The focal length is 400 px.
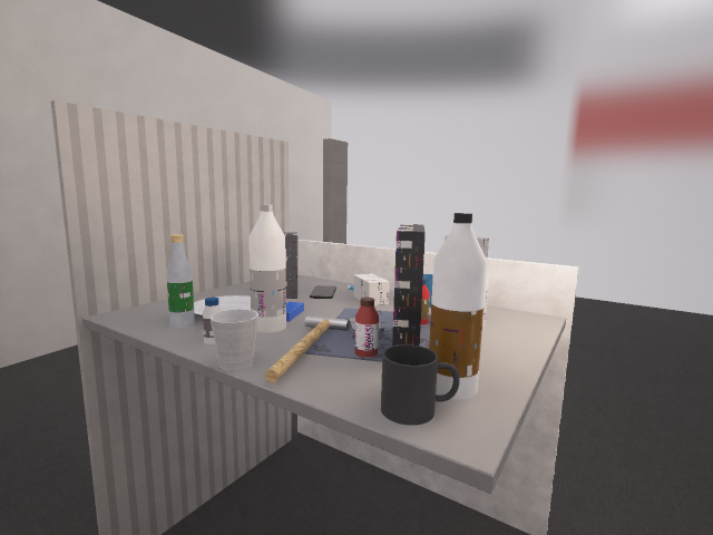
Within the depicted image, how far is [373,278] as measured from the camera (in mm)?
1293

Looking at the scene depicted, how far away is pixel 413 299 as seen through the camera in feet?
2.570

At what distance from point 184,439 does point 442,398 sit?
3.694 ft

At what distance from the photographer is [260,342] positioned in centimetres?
91.7

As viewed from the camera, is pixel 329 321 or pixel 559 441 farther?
pixel 559 441

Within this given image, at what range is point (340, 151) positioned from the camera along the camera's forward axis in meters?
2.842

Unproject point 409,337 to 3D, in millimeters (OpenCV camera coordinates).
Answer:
(106, 139, 798)

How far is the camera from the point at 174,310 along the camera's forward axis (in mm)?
999

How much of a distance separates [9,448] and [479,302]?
2218mm

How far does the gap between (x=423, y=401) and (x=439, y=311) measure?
0.495 ft

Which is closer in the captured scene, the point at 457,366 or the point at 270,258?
the point at 457,366

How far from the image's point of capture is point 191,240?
1320 millimetres

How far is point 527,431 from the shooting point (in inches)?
52.64

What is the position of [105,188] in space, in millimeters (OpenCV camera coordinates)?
(-683, -214, 1084)

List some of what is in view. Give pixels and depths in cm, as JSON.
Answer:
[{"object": "box", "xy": [408, 284], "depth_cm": 78.0}, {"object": "bottle", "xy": [458, 308], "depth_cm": 64.8}]

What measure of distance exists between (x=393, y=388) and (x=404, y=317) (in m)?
0.216

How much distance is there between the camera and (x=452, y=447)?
0.546m

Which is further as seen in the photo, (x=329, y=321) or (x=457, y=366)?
(x=329, y=321)
